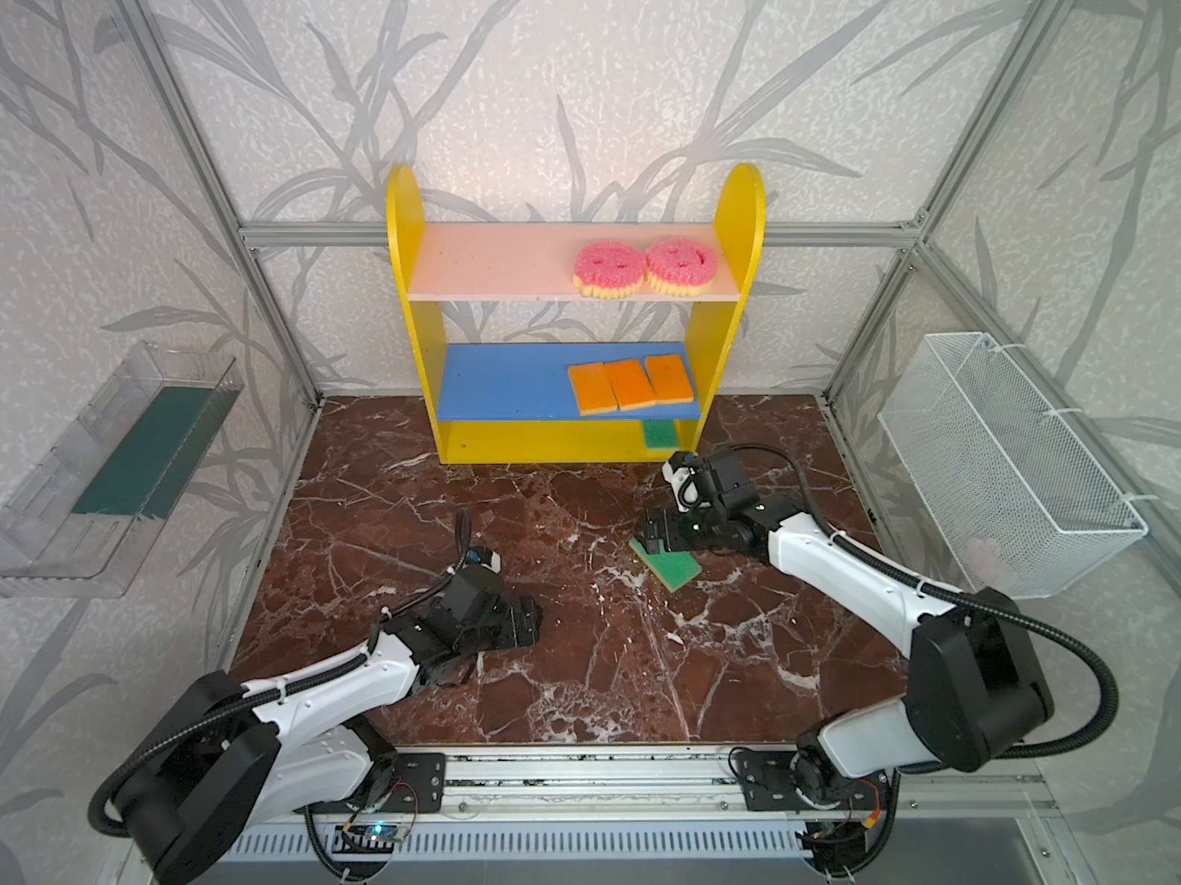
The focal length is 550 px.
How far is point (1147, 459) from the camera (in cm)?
62.7
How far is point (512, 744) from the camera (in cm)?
79.1
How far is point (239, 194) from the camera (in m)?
0.919
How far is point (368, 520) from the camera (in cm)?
103.1
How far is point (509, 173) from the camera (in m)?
0.907
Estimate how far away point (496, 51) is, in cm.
77.8
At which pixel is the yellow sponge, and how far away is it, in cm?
(593, 390), 104.2 cm
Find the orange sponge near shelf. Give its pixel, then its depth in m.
(670, 381), 1.039 m
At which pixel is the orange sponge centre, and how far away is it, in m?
(630, 384), 1.038 m
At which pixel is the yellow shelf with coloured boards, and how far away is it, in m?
(493, 403), 1.018 m
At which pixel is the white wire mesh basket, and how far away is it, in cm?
(1029, 503), 62.7 cm
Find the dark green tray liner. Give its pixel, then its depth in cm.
(160, 456), 65.0 cm
